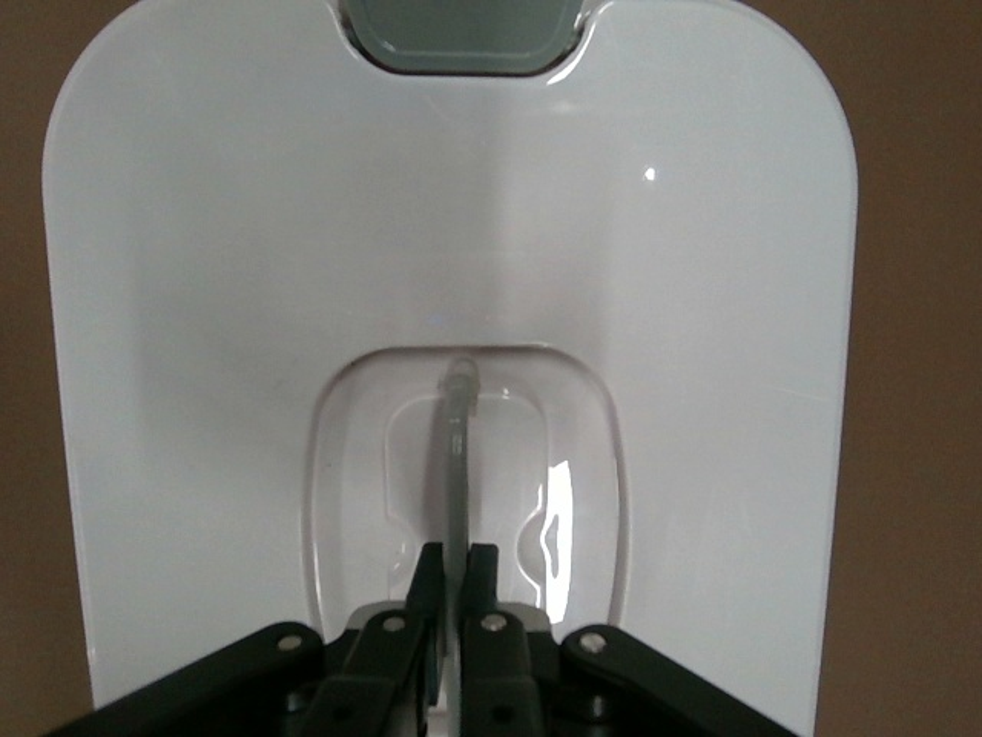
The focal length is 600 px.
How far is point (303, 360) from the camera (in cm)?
19.0
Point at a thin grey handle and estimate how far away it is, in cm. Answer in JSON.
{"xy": [459, 446], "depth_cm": 17.7}
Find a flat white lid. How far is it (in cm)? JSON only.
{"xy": [230, 277], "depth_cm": 18.3}
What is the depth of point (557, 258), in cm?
18.6
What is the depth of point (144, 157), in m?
0.173
